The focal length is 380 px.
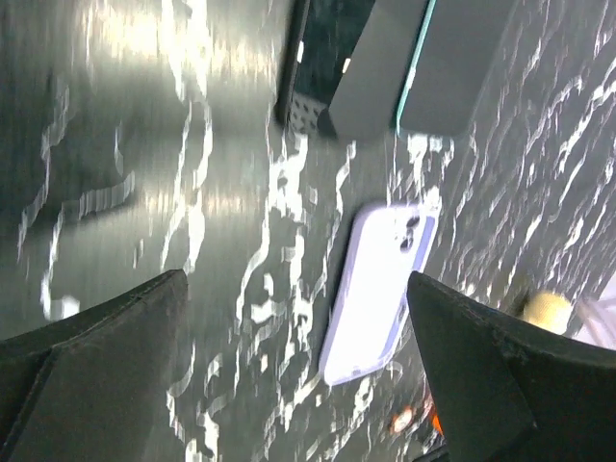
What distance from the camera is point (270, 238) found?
0.221 m

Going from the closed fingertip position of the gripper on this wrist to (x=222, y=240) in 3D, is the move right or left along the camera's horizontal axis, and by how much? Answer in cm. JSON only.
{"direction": "left", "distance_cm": 4.0}

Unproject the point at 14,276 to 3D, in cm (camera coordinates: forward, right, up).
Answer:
(15.8, -12.2, -1.8)

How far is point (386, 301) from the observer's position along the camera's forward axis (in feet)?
1.001

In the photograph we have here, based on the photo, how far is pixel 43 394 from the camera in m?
0.067

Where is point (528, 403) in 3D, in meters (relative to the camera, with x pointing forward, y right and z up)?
(0.071, 0.044, -0.032)

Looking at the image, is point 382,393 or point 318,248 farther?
point 382,393

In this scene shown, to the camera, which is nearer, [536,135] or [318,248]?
[318,248]

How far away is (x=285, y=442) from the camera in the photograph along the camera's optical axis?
33.2cm

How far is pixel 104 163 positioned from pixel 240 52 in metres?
0.076

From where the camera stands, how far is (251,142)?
0.617 feet

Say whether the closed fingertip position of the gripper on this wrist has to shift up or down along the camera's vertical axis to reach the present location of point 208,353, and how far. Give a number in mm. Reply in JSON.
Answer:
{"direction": "down", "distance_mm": 57}

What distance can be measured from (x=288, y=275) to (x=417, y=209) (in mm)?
109

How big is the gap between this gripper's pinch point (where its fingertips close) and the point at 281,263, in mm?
85

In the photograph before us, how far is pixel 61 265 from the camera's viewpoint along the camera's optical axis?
0.166 meters

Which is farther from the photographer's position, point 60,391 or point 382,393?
point 382,393

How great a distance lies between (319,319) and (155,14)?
211mm

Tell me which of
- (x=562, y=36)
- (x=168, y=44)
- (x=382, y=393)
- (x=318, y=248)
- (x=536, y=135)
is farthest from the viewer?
(x=382, y=393)

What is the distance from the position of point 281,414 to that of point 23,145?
10.35 inches

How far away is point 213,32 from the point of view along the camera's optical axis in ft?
0.514

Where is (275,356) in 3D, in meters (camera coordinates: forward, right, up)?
(0.271, -0.018, -0.088)

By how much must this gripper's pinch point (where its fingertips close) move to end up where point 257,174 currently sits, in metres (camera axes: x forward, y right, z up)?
(0.048, -0.021, 0.049)

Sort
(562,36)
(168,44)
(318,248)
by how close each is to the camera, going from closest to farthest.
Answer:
(168,44)
(318,248)
(562,36)

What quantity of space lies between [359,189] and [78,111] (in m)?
0.158

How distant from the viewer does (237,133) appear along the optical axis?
0.182 metres

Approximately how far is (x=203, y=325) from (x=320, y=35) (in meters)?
0.171

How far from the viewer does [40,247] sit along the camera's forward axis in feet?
0.520
